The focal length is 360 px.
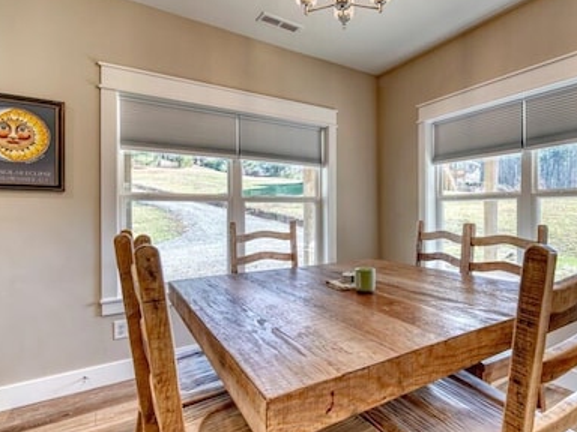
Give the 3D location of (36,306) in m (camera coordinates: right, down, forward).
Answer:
(-1.46, 0.55, 2.47)

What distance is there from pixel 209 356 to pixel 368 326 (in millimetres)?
442

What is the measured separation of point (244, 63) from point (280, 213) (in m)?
1.25

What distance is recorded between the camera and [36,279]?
2473 mm

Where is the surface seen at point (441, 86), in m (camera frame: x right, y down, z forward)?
(1.31, -1.10, 2.88)

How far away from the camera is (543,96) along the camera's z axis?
217cm

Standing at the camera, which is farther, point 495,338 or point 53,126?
point 53,126

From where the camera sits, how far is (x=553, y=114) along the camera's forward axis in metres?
2.11

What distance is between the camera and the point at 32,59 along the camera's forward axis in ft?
8.04

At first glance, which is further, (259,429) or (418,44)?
(418,44)

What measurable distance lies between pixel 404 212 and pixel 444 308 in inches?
90.1

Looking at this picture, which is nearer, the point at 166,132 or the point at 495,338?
the point at 495,338

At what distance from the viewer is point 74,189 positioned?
2.55 m

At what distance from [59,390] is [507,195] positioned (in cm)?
324

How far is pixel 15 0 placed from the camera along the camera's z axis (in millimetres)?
2425

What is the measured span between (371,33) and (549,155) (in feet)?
5.32

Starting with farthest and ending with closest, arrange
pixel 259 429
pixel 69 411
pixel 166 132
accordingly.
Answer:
pixel 166 132
pixel 69 411
pixel 259 429

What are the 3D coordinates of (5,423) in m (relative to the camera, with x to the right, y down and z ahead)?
(-1.48, 1.12, 2.25)

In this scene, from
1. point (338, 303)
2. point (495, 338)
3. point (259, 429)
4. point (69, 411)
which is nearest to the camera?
point (259, 429)

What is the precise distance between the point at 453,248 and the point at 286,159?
1.71m

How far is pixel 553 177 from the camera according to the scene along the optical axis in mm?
2164

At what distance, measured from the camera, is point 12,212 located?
2423 mm

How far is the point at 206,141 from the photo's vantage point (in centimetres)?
292
